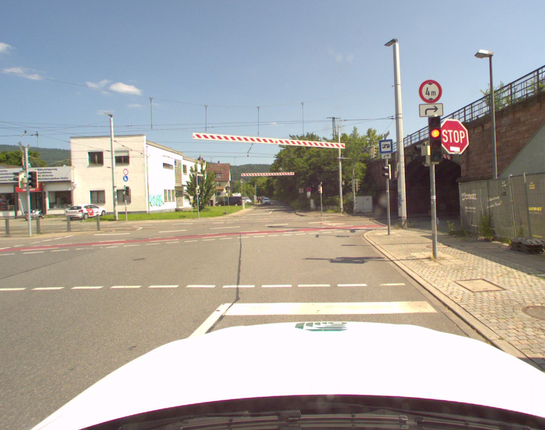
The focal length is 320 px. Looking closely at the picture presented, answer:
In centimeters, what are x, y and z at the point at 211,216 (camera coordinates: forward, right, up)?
(3355, -592, -11)

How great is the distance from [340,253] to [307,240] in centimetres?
322

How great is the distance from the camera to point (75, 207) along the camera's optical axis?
33.8 metres

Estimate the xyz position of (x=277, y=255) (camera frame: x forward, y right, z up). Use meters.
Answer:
(9.20, 0.19, -1.15)

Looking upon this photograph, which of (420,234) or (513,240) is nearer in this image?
(513,240)

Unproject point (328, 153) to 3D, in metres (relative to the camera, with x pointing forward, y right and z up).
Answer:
(35.47, 6.54, 6.93)

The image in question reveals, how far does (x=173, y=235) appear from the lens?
16232 millimetres

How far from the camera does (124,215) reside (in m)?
35.7

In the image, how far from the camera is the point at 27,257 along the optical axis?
10817 millimetres

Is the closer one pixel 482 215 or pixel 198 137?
pixel 482 215

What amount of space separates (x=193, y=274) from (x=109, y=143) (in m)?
35.7

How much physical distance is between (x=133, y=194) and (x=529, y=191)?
3726 centimetres

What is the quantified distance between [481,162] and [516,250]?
419 inches

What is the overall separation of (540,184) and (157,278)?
901cm

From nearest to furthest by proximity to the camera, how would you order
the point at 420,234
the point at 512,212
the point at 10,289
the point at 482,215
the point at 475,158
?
the point at 10,289, the point at 512,212, the point at 482,215, the point at 420,234, the point at 475,158

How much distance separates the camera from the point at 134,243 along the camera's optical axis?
13.5m

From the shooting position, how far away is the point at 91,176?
38151mm

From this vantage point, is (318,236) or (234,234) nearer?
(318,236)

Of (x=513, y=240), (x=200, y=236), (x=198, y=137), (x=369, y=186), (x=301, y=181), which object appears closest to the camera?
(x=513, y=240)

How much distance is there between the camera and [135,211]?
124 ft

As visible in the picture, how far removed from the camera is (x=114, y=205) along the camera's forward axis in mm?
38058

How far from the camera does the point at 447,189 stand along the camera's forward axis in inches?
1342

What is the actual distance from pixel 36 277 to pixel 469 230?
42.7 feet
